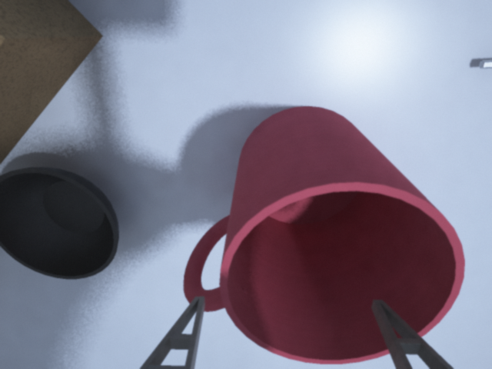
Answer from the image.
Question: Please estimate how far the mug near x=326, y=244 lies ahead of the gripper tips along its pointing axis. (Unit: cm)
Answer: 7.4 cm

Question: TCP to the spot at pixel x=393, y=131, side/vertical/depth components (cm)?
Answer: 7.5 cm to the right / 4.0 cm up / 10.4 cm forward

Question: distance camera the bowl near x=57, y=223
(Unit: cm)
Answer: 23.6 cm

Question: you're the gripper. is the spot at pixel x=212, y=171 less than 20 cm from your fingertips? (Y/N)
Answer: Y

